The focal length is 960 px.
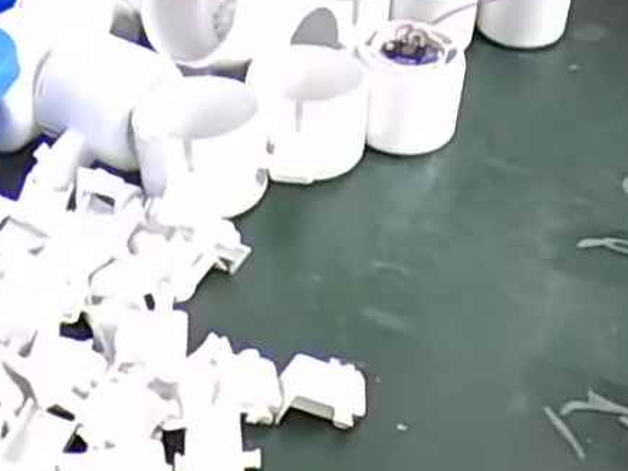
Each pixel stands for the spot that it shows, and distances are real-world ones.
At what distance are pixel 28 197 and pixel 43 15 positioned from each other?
0.10 meters

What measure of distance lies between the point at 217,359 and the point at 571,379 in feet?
0.47

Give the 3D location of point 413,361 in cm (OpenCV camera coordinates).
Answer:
(4.1, 5.2, 39.3)

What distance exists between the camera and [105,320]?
0.38m

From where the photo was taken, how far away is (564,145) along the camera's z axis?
0.52 metres

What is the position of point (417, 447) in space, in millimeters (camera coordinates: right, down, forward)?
(39, 80, 361)

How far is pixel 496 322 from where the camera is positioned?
16.27 inches

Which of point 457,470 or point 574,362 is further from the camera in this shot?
point 574,362

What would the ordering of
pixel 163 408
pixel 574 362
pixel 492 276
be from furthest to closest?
1. pixel 492 276
2. pixel 574 362
3. pixel 163 408

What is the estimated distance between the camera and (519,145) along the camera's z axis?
513 millimetres

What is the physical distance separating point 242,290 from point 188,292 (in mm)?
23

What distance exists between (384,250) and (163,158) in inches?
4.26

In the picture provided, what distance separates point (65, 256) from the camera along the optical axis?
1.334 feet

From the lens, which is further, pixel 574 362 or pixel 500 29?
pixel 500 29

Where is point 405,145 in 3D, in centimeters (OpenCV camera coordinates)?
(4.9, -4.7, 50.7)

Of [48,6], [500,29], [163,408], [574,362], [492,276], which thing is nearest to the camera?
[163,408]

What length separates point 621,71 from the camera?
2.026 feet

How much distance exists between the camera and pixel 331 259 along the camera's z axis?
44.2cm

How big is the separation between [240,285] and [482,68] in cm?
24.7

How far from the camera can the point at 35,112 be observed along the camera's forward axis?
1.525ft

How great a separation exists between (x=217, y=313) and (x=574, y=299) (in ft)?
0.51

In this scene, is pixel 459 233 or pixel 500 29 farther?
pixel 500 29

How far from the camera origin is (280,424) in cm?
36.3
